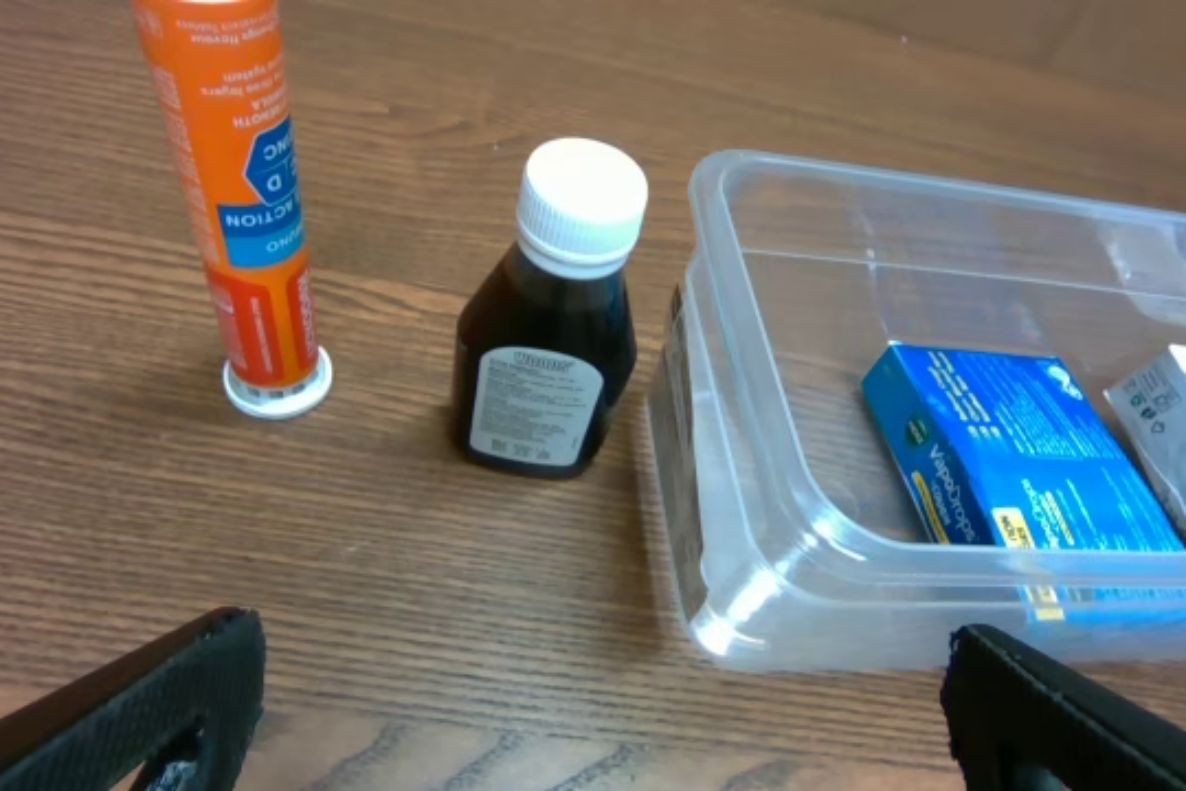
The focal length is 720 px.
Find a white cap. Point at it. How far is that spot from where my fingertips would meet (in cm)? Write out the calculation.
Where the fingertips would meet: at (594, 650), depth ≈ 9.5 cm
White cap: at (583, 203), depth ≈ 15.9 cm
Forward = object depth - fingertip depth = 15.9 - 9.5 = 6.4 cm
Right of the fingertips ≈ -0.3 cm
Down from the fingertips ≈ -7.7 cm
Total distance = √(forward² + right² + down²) = √(6.4² + (-0.3)² + (-7.7)²) = 10.0 cm
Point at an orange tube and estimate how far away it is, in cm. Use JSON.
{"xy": [242, 187], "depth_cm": 16.6}
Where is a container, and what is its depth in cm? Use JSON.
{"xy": [754, 438], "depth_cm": 15.2}
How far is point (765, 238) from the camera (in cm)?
23.8
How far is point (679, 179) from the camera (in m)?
0.367
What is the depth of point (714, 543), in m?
0.183
